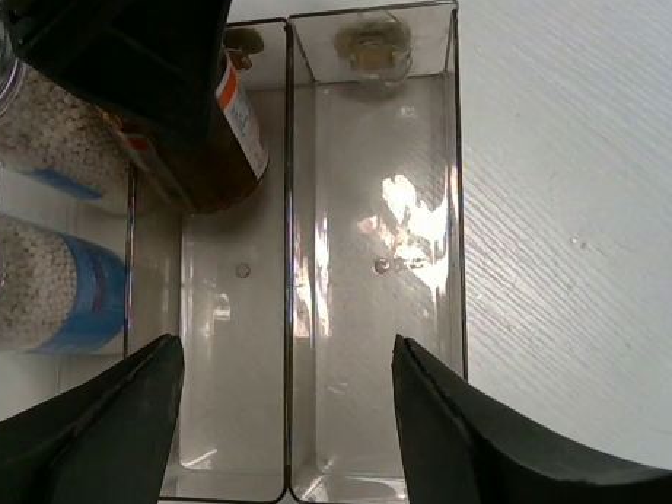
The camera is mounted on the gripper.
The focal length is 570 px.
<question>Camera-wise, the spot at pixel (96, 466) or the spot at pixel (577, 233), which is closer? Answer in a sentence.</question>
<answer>I'd say the spot at pixel (96, 466).</answer>
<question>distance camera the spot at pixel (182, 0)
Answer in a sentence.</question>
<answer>It's roughly 7.0 in from the lens.</answer>
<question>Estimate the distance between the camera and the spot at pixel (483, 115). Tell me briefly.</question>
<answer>12.8 in, roughly.</answer>
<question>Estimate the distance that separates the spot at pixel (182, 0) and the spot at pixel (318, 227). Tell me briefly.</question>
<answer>Roughly 6.5 in in a straight line.</answer>
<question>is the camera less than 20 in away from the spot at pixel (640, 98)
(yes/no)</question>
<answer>yes</answer>
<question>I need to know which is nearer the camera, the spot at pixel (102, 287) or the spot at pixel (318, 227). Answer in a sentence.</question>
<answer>The spot at pixel (102, 287) is nearer.</answer>
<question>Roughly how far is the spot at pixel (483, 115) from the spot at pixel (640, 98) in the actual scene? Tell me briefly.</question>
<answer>Around 3.2 in, point to point.</answer>
